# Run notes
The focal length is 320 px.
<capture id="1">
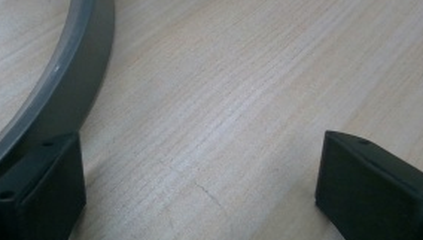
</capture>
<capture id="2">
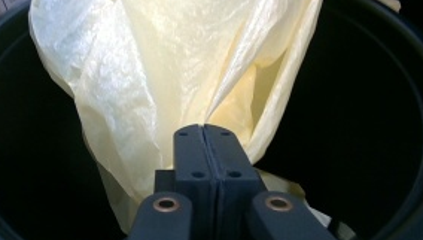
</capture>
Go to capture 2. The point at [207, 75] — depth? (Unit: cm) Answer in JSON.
{"answer_cm": 16.8}

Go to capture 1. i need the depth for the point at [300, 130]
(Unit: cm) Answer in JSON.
{"answer_cm": 12.2}

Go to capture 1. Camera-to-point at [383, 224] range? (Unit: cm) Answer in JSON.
{"answer_cm": 7.2}

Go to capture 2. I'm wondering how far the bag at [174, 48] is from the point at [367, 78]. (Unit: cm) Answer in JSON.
{"answer_cm": 12.4}

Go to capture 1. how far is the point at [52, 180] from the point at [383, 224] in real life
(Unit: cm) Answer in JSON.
{"answer_cm": 7.3}

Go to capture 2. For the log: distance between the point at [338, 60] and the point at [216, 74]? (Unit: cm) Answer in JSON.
{"answer_cm": 10.8}

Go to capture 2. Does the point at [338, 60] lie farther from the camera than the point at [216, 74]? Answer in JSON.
{"answer": true}

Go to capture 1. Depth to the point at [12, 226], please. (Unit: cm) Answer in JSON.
{"answer_cm": 5.6}

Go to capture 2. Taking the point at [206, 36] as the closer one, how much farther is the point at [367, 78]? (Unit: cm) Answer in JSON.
{"answer_cm": 3.7}

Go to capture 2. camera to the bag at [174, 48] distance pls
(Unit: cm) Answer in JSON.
{"answer_cm": 17.8}

